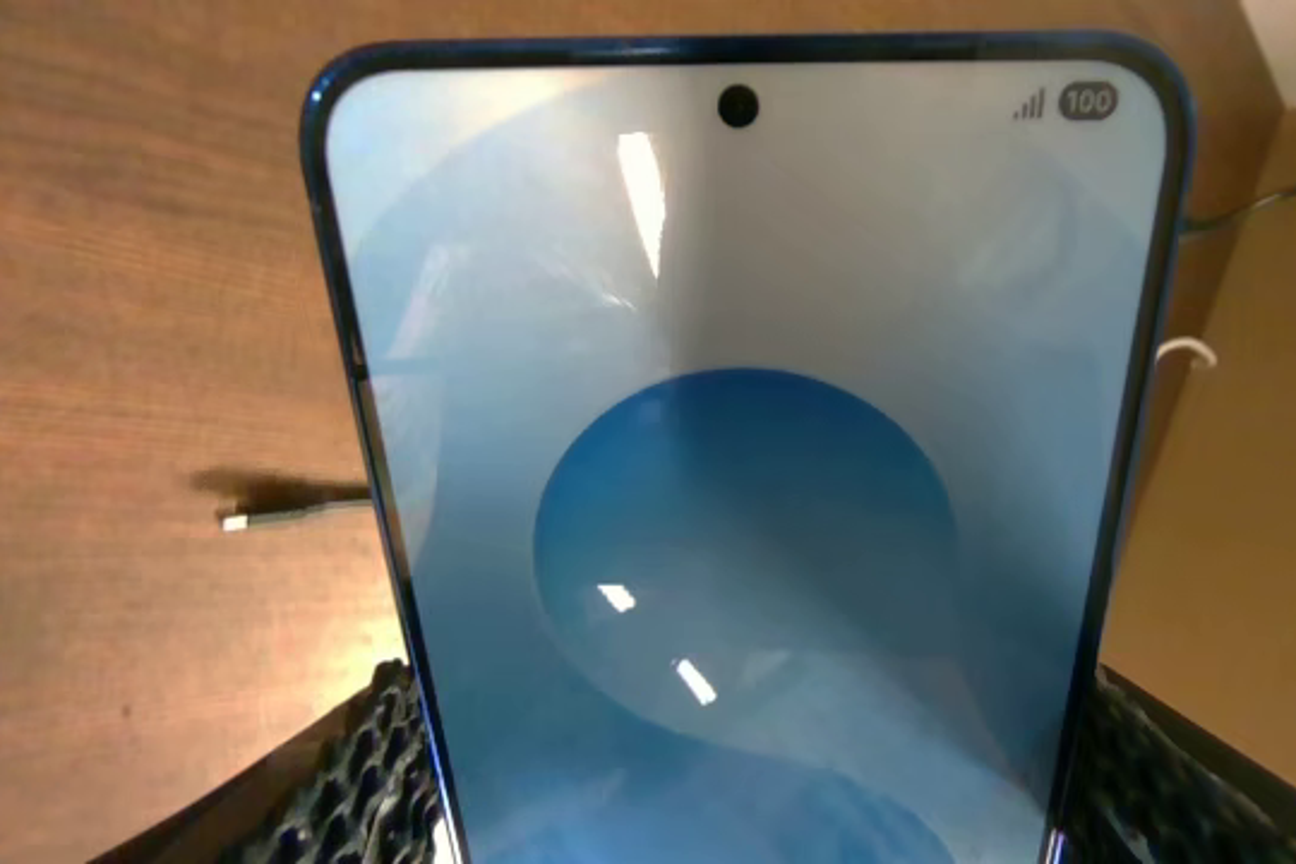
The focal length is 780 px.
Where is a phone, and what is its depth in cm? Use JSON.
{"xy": [747, 274], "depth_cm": 7.1}
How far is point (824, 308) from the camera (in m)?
0.072
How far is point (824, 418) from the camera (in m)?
0.076
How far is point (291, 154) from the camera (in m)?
0.238
